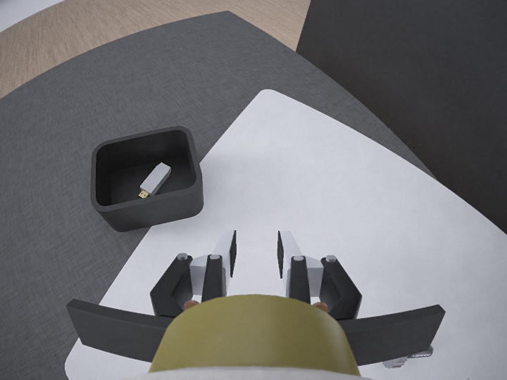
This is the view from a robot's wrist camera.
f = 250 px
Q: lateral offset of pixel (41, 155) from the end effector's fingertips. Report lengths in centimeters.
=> 25.0 centimeters left.
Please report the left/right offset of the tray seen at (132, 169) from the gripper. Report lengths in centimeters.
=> 12.2 centimeters left to line up with the tray seen at (132, 169).
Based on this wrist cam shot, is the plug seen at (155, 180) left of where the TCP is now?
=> Yes.
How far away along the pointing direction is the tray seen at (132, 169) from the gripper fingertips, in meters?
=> Something like 0.083 meters.
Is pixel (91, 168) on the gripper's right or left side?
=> My answer: left.
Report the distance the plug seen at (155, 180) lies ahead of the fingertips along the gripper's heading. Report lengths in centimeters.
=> Roughly 7.1 centimeters.
